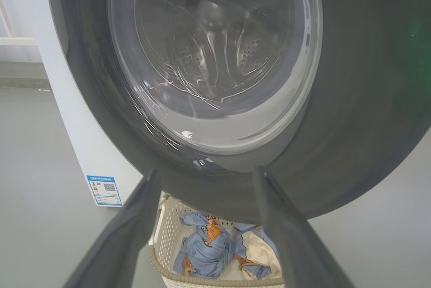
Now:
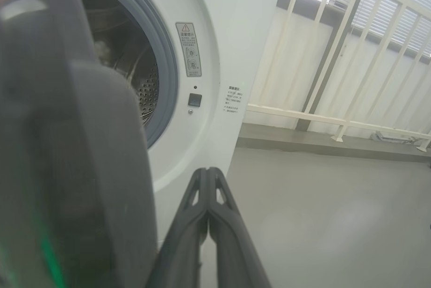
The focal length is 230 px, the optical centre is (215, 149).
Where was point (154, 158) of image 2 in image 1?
[281, 104]
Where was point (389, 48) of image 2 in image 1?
out of view
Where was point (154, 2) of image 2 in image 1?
out of view
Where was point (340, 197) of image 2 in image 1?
out of view
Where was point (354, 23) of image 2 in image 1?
out of view
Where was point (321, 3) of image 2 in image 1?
out of view
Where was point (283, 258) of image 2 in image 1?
[399, 220]
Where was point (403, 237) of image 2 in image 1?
out of view
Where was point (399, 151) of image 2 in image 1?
out of view
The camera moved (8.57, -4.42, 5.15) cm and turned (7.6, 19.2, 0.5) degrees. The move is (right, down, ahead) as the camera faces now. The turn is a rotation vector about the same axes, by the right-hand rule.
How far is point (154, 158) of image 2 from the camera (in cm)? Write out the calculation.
In image 1: (281, 104)
Lens distortion: small
Without the rotation = (281, 104) rotated by (-7.6, -19.2, -0.5) degrees = (201, 136)
Shift in x = 201 - 154 = 47 px
Pixels from centre = 201 - 215 = -14 px
Depth = (focal length * move right - pixels from centre * move ahead) / shift = (230 * 8.57 - (-14) * 5.15) / 47 = (1971.1 - (-72.1)) / 47 = 2043.2 / 47 = 43.5 cm
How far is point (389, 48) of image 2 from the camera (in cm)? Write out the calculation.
In image 1: out of view, so can't triangulate
Estimated depth: about 152.7 cm
